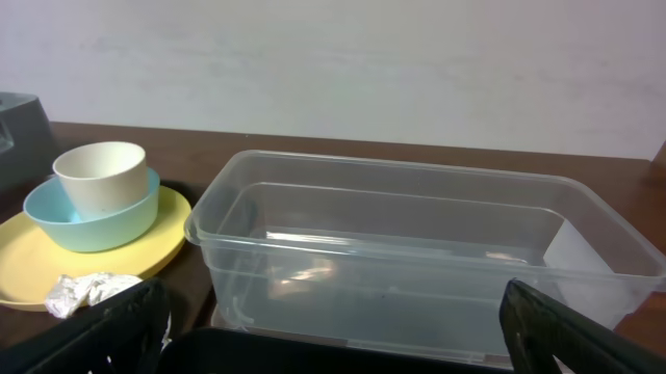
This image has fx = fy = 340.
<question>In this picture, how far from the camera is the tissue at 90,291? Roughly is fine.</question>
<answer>Around 261 millimetres.</answer>
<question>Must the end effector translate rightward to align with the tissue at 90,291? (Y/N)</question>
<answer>N.</answer>
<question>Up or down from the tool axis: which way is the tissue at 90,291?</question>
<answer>Down.</answer>
